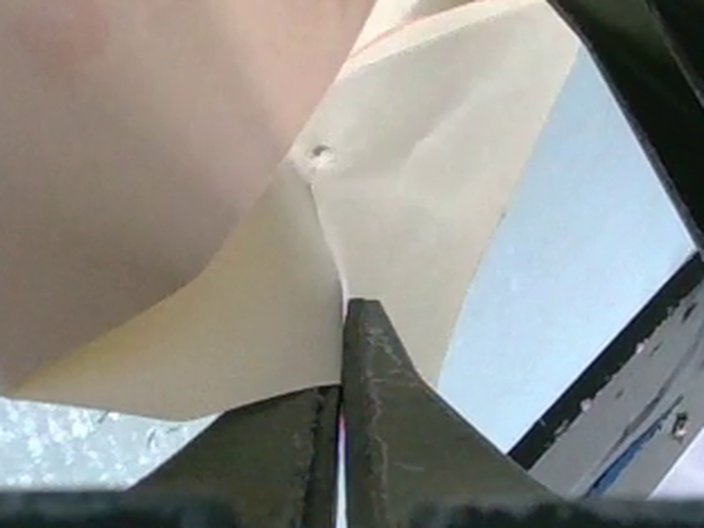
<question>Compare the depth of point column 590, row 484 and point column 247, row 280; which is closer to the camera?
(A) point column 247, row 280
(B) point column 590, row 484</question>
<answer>A</answer>
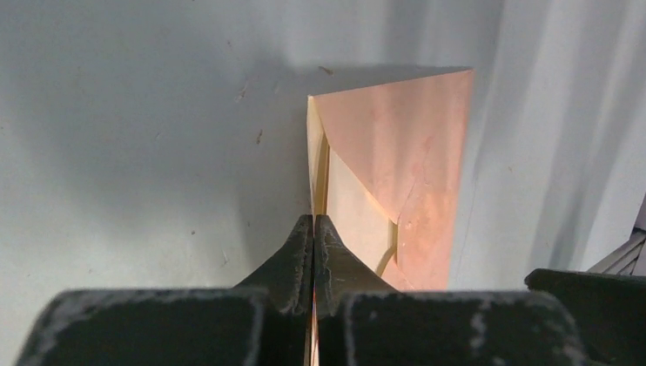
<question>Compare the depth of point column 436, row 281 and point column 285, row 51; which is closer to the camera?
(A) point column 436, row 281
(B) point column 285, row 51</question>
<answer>B</answer>
